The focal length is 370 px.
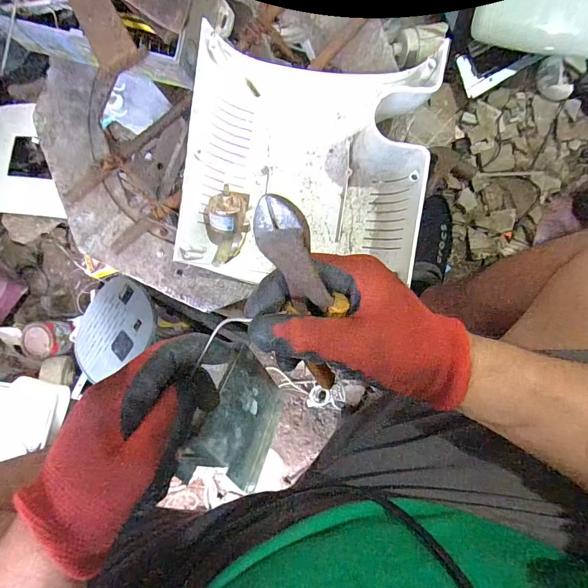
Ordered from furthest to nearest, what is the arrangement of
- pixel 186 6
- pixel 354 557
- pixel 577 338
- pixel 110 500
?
pixel 186 6
pixel 577 338
pixel 354 557
pixel 110 500

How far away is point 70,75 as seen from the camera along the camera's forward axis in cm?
41.6

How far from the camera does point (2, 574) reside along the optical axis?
18.7 cm

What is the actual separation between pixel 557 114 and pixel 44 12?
0.815 metres

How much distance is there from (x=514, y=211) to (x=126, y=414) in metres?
0.736

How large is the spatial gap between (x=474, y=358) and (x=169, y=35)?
378mm

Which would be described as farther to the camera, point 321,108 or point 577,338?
point 321,108

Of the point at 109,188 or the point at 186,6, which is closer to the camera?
the point at 186,6

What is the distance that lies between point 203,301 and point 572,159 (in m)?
0.724

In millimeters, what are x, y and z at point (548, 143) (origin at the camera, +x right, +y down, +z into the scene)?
(480, -284, 690)

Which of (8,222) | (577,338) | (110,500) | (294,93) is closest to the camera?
(110,500)

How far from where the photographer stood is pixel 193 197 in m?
0.335

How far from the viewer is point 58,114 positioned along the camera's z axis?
41.7cm

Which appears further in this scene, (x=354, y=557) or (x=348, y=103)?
(x=348, y=103)

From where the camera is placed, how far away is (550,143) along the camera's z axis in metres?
0.689

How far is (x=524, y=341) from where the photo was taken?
0.324m

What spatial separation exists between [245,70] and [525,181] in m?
0.580

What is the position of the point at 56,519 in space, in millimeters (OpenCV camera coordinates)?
(-123, 117, 189)

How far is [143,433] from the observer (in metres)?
0.212

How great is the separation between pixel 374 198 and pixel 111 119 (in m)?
0.708

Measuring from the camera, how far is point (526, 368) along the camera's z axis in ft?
0.727

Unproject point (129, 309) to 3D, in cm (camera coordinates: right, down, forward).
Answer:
(-28.0, 2.7, 62.3)

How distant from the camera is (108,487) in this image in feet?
0.641
